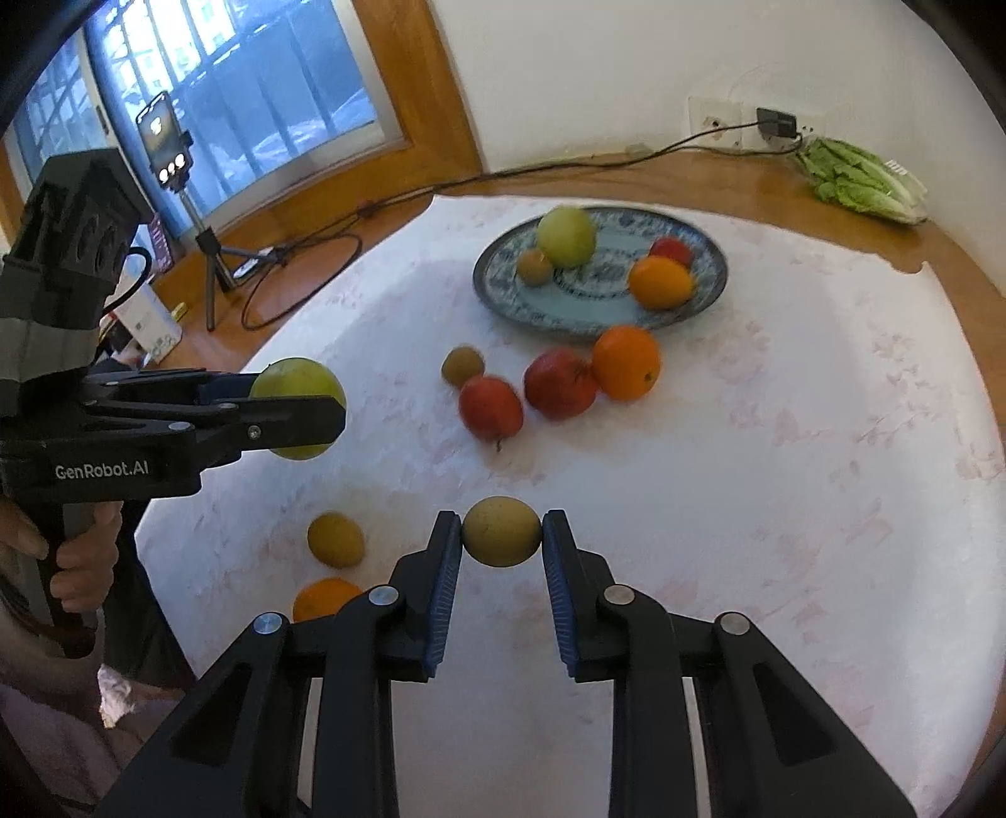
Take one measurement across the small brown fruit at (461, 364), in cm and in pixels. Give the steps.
Actual size ≈ 2.5 cm
Endpoints: (442, 377), (481, 353)
Apparent size = sqrt((481 - 442)^2 + (377 - 353)^2) = 46 px
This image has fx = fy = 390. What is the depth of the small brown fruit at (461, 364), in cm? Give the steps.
Depth = focal length * actual size / apparent size = 390 * 2.5 / 46 = 21.2 cm
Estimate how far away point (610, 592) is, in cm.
7.5
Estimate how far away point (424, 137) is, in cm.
44.7
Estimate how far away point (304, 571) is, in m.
0.17
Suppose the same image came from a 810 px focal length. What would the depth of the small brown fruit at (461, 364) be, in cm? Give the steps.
Depth = focal length * actual size / apparent size = 810 * 2.5 / 46 = 44.0 cm
